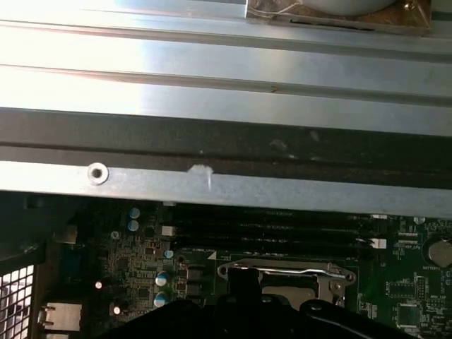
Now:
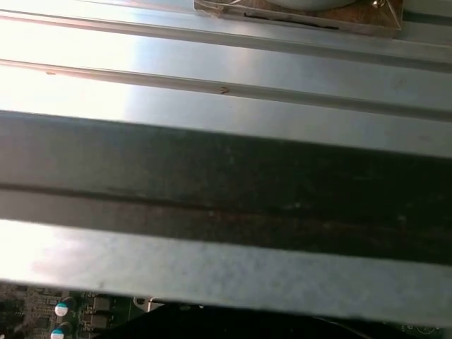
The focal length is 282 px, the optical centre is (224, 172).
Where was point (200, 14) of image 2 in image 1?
[251, 22]
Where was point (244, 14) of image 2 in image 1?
[290, 20]
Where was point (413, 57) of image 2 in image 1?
[440, 53]
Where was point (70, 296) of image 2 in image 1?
[163, 270]
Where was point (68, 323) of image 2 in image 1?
[164, 292]
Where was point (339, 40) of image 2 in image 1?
[374, 40]
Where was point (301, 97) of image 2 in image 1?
[342, 93]
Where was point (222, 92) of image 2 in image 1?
[273, 90]
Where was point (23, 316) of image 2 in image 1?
[126, 288]
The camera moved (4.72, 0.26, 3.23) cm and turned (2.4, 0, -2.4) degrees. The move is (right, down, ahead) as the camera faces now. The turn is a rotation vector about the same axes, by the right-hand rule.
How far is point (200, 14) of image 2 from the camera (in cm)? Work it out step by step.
Match in image 1: (251, 22)
Lens distortion: small
Corrected for the turn = (251, 22) rotated by (-2.4, 0, 2.4) degrees = (256, 38)
Disparity in x = 256 − 200 = 56 px
Pixels from centre = 256 − 224 = 32 px
Depth = (focal length × move right − pixels from centre × move ahead) ÷ disparity = (282 × 4.72 − 32 × 3.23) ÷ 56 = (1331.04 − 103.36) ÷ 56 = 1227.68 ÷ 56 = 21.9 cm
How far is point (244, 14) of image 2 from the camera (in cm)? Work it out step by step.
Match in image 1: (290, 20)
Lens distortion: small
Corrected for the turn = (290, 20) rotated by (-2.4, 0, 2.4) degrees = (295, 38)
Disparity in x = 295 − 244 = 51 px
Pixels from centre = 295 − 224 = 71 px
Depth = (focal length × move right − pixels from centre × move ahead) ÷ disparity = (282 × 4.72 − 71 × 3.23) ÷ 51 = (1331.04 − 229.33) ÷ 51 = 1101.71 ÷ 51 = 21.6 cm
